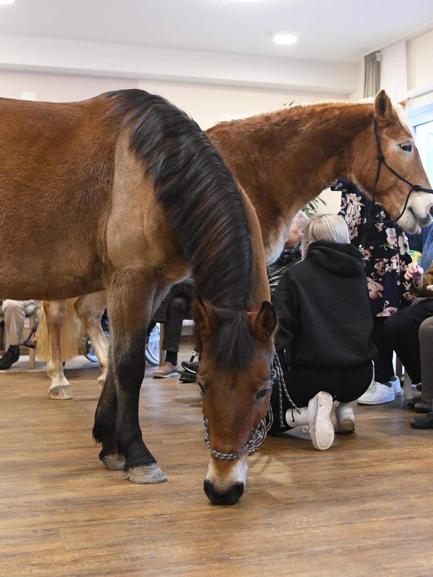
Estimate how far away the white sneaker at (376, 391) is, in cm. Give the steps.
Edge pixels: (357, 399), (394, 399)
Actual size across the line of sight ≈ 20.5 cm
Apparent size = 394 - 357 = 37 px
Focal length ≈ 860 px
Distance = focal length * actual size / apparent size = 860 * 20.5 / 37 = 476.5 cm
